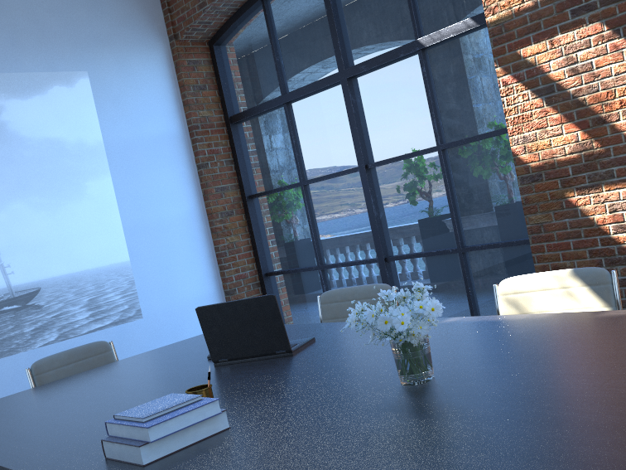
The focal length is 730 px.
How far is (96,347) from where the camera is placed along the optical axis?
14.0 ft

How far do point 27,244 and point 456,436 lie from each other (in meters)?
5.49

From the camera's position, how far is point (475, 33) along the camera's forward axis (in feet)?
17.8

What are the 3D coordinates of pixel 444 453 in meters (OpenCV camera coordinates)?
(0.29, 0.48, 1.59)

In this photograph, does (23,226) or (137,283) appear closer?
(23,226)

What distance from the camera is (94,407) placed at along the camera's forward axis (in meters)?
2.95

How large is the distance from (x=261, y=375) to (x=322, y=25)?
4452 mm

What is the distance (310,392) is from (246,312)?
0.80m

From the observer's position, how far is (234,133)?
773cm

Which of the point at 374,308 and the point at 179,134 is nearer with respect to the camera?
the point at 374,308

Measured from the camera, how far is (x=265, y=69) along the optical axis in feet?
23.8

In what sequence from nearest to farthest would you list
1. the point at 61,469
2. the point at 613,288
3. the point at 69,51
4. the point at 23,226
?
the point at 61,469 → the point at 613,288 → the point at 23,226 → the point at 69,51

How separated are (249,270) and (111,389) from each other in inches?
176

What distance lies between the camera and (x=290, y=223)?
24.3ft

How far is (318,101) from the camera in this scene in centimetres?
679

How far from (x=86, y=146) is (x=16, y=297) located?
4.94 ft

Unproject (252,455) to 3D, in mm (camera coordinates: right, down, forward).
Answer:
(-153, 564, 1882)

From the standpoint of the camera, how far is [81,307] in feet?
21.8

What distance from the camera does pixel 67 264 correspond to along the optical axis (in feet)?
21.7

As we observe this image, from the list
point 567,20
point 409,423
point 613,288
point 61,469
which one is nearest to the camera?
point 409,423

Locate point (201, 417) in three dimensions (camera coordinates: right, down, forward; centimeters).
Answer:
(-32, 52, 212)

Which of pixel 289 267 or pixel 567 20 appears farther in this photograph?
pixel 289 267

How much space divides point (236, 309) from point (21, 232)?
390 cm
